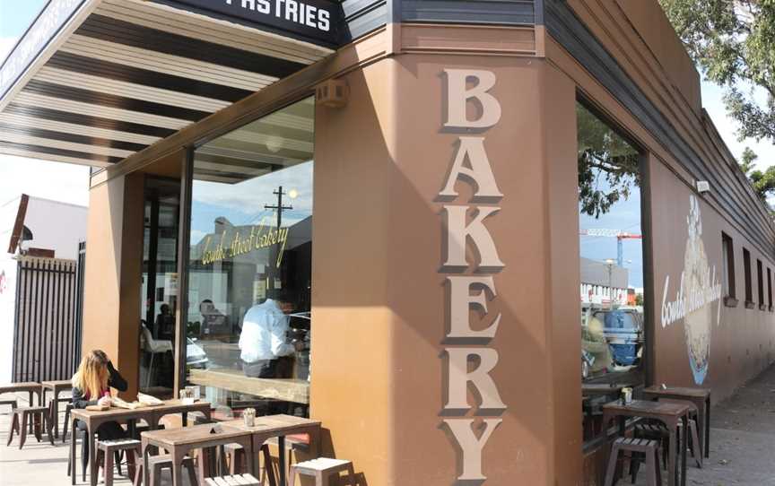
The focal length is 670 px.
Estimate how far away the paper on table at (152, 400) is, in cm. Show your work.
Edge pixels: (137, 395), (164, 403)
Real size: about 26.4 cm
Size in pixels = sqrt((164 - 137)^2 + (403 - 395)^2) = 28 px
Distance from the camera = focal length * real size / size in pixels = 670 * 26.4 / 28 = 631.7 cm
